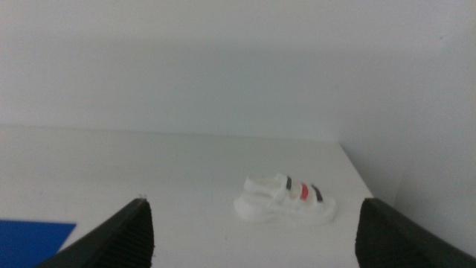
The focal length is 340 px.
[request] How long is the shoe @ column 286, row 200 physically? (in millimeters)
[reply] The physical length of the shoe @ column 286, row 200 comes to roughly 125 millimeters.
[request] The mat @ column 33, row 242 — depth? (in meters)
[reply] The distance from the camera to the mat @ column 33, row 242 is 0.362 meters.
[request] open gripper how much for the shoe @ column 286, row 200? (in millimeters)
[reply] To fit around the shoe @ column 286, row 200, the fingers should spread 54 millimeters.
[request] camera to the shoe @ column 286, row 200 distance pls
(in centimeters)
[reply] From where the picture was taken, the shoe @ column 286, row 200 is about 40.3 centimeters away.
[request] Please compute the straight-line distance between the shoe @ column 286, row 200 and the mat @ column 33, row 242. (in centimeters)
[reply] The distance of the shoe @ column 286, row 200 from the mat @ column 33, row 242 is about 28.4 centimeters.
